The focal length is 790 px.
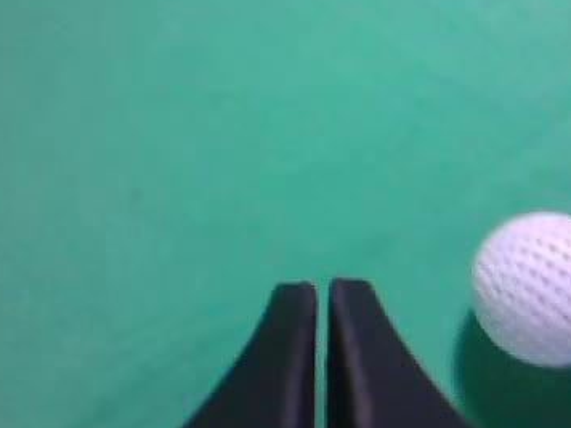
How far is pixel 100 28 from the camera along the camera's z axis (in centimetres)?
29.7

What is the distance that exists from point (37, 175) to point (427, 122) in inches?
5.40

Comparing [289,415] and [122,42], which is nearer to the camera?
[289,415]

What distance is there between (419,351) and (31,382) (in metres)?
0.121

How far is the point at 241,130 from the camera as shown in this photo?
0.270 metres

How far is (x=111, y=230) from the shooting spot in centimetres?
26.9

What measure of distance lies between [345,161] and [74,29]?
121 millimetres

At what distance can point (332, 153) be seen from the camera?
10.23 inches

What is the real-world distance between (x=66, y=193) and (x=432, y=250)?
0.127 metres

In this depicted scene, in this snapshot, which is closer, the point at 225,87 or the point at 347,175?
the point at 347,175

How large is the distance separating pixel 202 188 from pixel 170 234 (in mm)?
19

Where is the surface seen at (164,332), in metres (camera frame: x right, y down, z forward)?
(-0.038, 0.037, 0.253)

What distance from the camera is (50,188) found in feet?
0.915

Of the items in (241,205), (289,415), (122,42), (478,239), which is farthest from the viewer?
(122,42)

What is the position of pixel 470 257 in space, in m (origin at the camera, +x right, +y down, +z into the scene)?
(0.056, 0.013, 0.239)

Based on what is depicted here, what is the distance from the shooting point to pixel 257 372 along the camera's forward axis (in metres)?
0.091

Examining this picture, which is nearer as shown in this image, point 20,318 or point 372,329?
point 372,329

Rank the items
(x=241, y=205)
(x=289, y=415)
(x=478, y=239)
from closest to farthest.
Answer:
(x=289, y=415) → (x=478, y=239) → (x=241, y=205)

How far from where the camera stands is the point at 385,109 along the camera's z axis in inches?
10.26

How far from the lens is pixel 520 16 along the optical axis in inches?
10.28

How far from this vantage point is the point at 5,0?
0.312m

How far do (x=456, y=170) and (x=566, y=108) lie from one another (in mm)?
41

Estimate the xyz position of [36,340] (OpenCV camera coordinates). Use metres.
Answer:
(-0.079, 0.040, 0.262)
